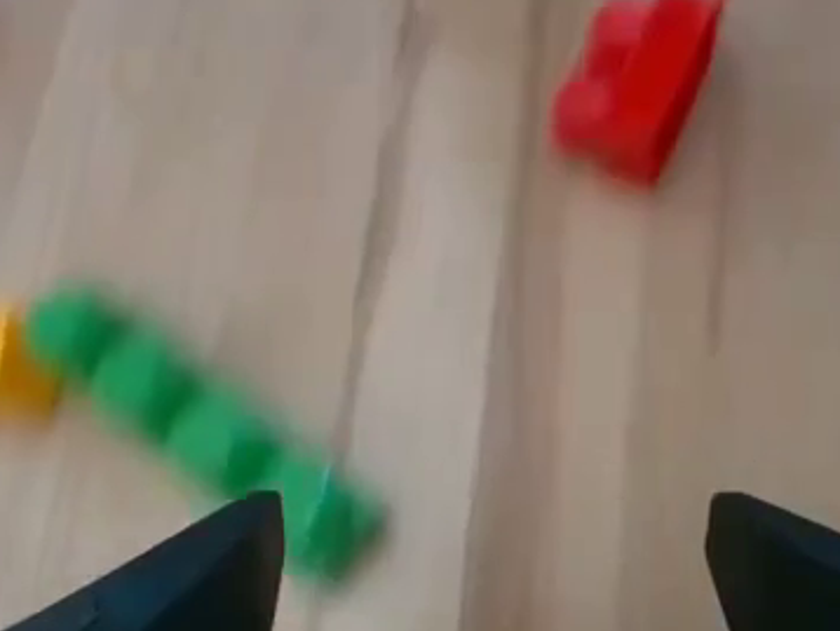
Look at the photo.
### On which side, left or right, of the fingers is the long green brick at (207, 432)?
left

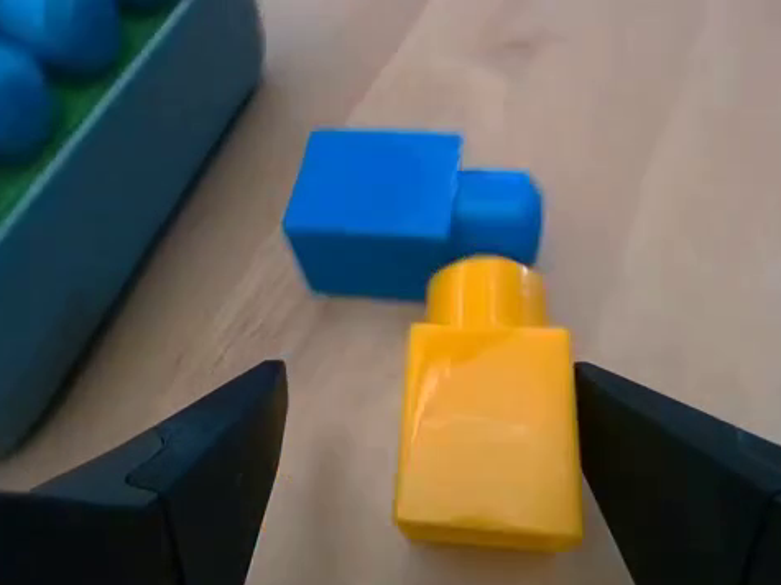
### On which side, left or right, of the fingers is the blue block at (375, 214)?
left

